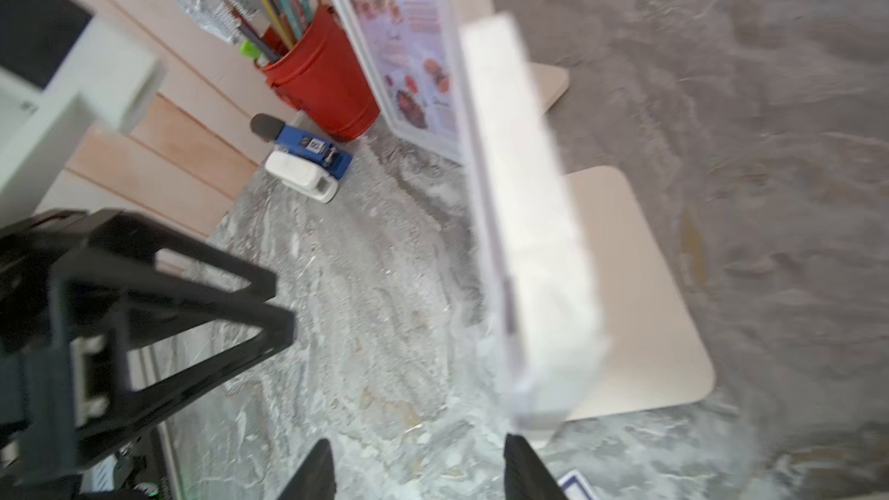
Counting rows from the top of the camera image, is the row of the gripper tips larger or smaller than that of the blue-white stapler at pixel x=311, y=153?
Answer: larger
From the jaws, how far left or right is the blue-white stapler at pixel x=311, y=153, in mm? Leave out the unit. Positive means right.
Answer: -135
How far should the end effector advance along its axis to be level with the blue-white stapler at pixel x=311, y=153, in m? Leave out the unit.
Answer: 0.359
